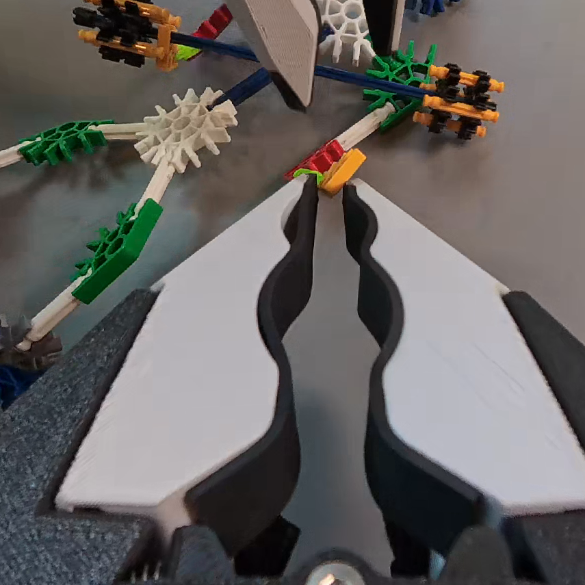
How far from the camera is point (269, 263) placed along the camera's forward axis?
104 mm

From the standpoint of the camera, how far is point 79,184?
0.222 metres

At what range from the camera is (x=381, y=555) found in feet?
0.534

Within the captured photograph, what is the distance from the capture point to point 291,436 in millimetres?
81

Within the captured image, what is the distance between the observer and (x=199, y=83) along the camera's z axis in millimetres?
224

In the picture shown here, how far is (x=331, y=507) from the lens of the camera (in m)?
0.169

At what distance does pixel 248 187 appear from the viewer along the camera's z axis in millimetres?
206

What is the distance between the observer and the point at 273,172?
206mm

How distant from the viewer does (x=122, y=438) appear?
7.5 cm
